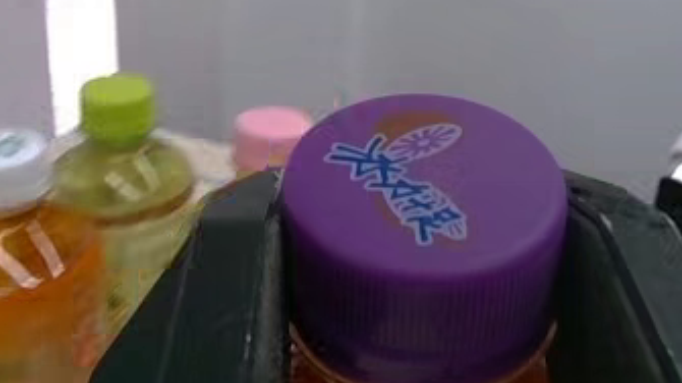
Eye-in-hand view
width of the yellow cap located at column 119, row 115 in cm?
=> About 2.9 cm
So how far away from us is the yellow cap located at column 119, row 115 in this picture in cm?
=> About 32.4 cm
